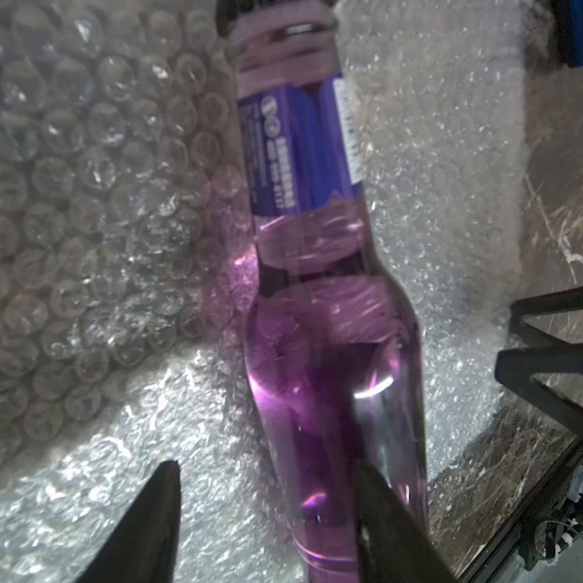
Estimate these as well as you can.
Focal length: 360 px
- What's the approach-axis offset to the bubble wrap at <8, 258> from the fingertips? Roughly is fine.
- About 2 centimetres
- From the tips of the fingers, how far is it to the purple bottle at <327, 431>? Roughly is fine.
- About 2 centimetres
- I'm the arm. In my wrist camera, how far is the bubble wrap at <8, 258> above or below where I'm pointing? Roughly is fine.
- 5 centimetres up
- What is the lateral distance, with direction, from the gripper tips to the bubble wrap at <8, 258>? Roughly is fine.
- 6 centimetres to the left
